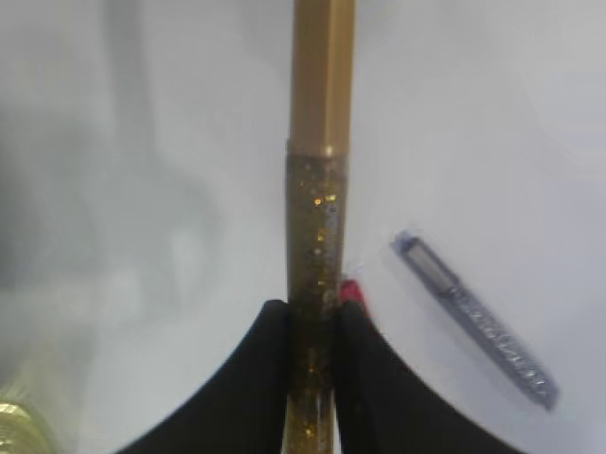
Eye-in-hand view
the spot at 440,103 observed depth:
22.8 centimeters
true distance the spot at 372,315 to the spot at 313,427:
12.8 centimeters
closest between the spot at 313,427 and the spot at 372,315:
the spot at 313,427
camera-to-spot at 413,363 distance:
24.4 centimeters
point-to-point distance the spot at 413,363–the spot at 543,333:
7.6 centimeters
